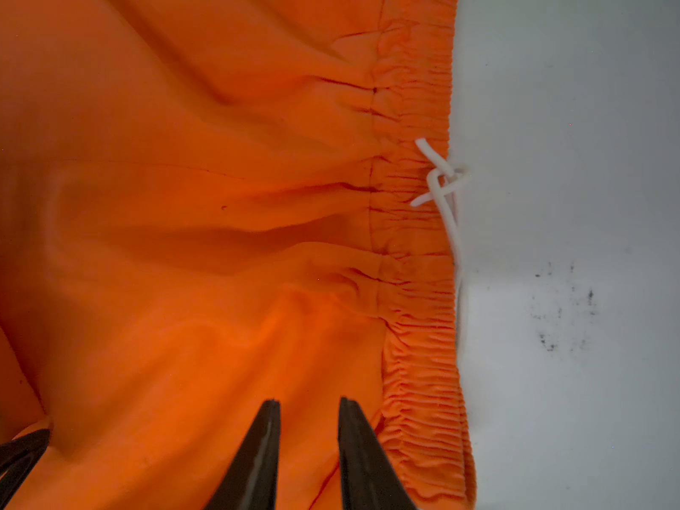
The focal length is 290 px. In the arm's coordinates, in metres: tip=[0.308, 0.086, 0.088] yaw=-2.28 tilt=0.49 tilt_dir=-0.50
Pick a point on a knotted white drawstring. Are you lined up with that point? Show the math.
Knotted white drawstring: pixel (443, 181)
Going straight down, the gripper lands at: (317, 348)
Gap right in the picture: about 0.073 m
Gap up in the picture: about 0.092 m
Picture right, in the arm's axes = (cos(yaw), sin(yaw)) = (cos(-2.28), sin(-2.28)) = (-0.651, -0.759)
Picture up, in the arm's axes = (-sin(yaw), cos(yaw)) = (0.759, -0.651)
Move = gap right * picture right + gap up * picture up = 0.073 * (-0.651, -0.759) + 0.092 * (0.759, -0.651) = (0.022, -0.115) m
Goal = tip + move = (0.308, 0.086) + (0.022, -0.115) = (0.330, -0.029) m
Length of the move = sqrt(0.022^2 + (-0.115)^2) = 0.117 m
Lined up (within 0.02 m)? 0.117 >= 0.02, so no
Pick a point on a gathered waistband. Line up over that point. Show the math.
Gathered waistband: pixel (415, 265)
Going straight down, the gripper lands at: (317, 348)
Gap right in the picture: about 0.055 m
Gap up in the picture: about 0.046 m
Picture right, in the arm's axes = (cos(yaw), sin(yaw)) = (cos(-2.28), sin(-2.28)) = (-0.651, -0.759)
Picture up, in the arm's axes = (-sin(yaw), cos(yaw)) = (0.759, -0.651)
Move = gap right * picture right + gap up * picture up = 0.055 * (-0.651, -0.759) + 0.046 * (0.759, -0.651) = (-0.001, -0.072) m
Goal = tip + move = (0.308, 0.086) + (-0.001, -0.072) = (0.307, 0.014) m
Length of the move = sqrt((-0.001)^2 + (-0.072)^2) = 0.072 m
Already lined up (within 0.02 m)? 0.072 >= 0.02, so no
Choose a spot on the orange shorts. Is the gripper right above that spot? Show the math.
Orange shorts: pixel (158, 220)
Going straight down, the gripper lands at: (317, 348)
Gap right in the picture: about -0.095 m
Gap up in the picture: about 0.069 m
Picture right, in the arm's axes = (cos(yaw), sin(yaw)) = (cos(-2.28), sin(-2.28)) = (-0.651, -0.759)
Picture up, in the arm's axes = (-sin(yaw), cos(yaw)) = (0.759, -0.651)
Move = gap right * picture right + gap up * picture up = -0.095 * (-0.651, -0.759) + 0.069 * (0.759, -0.651) = (0.114, 0.027) m
Goal = tip + move = (0.308, 0.086) + (0.114, 0.027) = (0.422, 0.113) m
Length of the move = sqrt(0.114^2 + 0.027^2) = 0.117 m
Lined up (within 0.02 m)? 0.117 >= 0.02, so no
